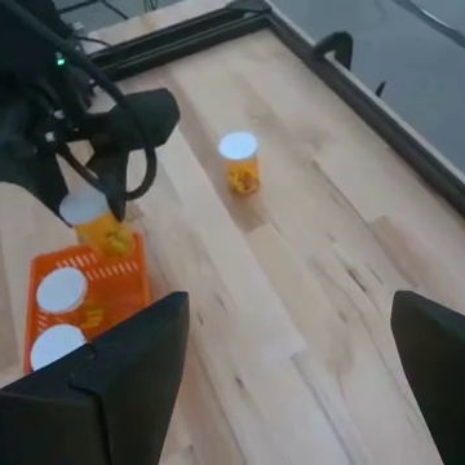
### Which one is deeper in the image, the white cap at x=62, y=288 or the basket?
basket

